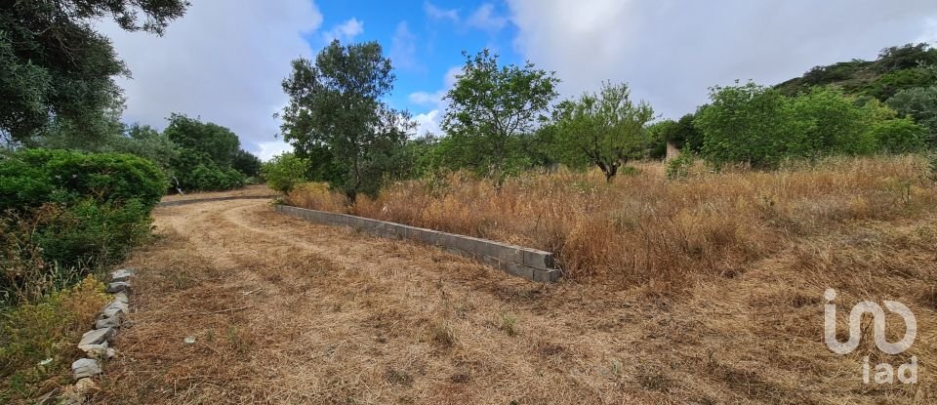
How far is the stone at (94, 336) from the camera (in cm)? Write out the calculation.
Edges: (80, 339), (114, 333)
Physical size: about 21.7 cm
Apparent size = sqrt((114 - 80)^2 + (339 - 333)^2) = 35 px
Focal length: about 360 px
Distance from the camera = focal length * physical size / apparent size = 360 * 21.7 / 35 = 223.2 cm
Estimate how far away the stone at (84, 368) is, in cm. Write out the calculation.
Edges: (71, 370), (100, 365)
Physical size: about 15.9 cm
Apparent size = sqrt((100 - 71)^2 + (370 - 365)^2) = 29 px
Distance from the camera = focal length * physical size / apparent size = 360 * 15.9 / 29 = 197.4 cm
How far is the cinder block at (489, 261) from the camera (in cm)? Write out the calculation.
Edges: (475, 256), (503, 266)
Physical size: about 34.6 cm
Apparent size = sqrt((503 - 475)^2 + (266 - 256)^2) = 30 px
Distance from the camera = focal length * physical size / apparent size = 360 * 34.6 / 30 = 415.2 cm
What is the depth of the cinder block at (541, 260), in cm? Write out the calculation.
Edges: (523, 256), (555, 262)
Physical size: about 32.7 cm
Apparent size = sqrt((555 - 523)^2 + (262 - 256)^2) = 33 px
Distance from the camera = focal length * physical size / apparent size = 360 * 32.7 / 33 = 356.7 cm
